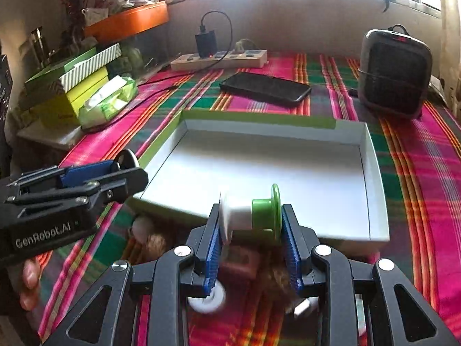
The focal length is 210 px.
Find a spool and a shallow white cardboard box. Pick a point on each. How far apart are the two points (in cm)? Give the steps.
Spool: pixel (238, 214), depth: about 10.3 cm
Shallow white cardboard box: pixel (323, 162), depth: about 22.7 cm
Offset in the image plane: about 9.0 cm
Depth offset = 22.7 - 10.3 = 12.4 cm
Distance = sqrt(offset in the image plane^2 + depth offset^2) = sqrt(9.0^2 + 12.4^2) = 15.3 cm
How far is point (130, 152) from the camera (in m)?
0.155
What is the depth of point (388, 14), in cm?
39.1
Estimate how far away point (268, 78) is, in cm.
38.7
